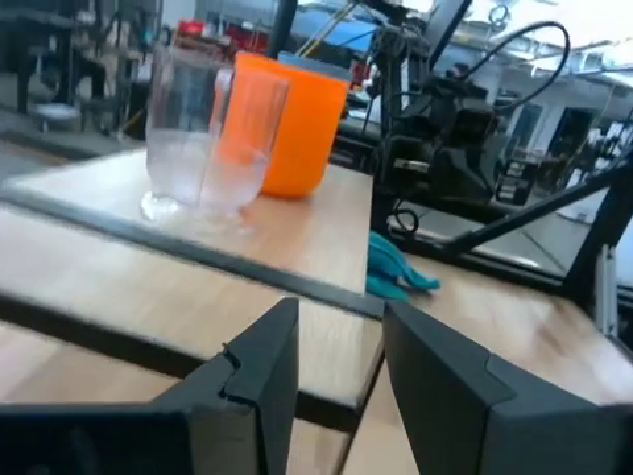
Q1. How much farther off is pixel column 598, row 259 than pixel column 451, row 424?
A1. approximately 67 centimeters

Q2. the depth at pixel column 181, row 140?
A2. approximately 22 centimeters

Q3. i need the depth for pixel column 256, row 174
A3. approximately 24 centimeters

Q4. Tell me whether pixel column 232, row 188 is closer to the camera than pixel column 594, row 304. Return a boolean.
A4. true

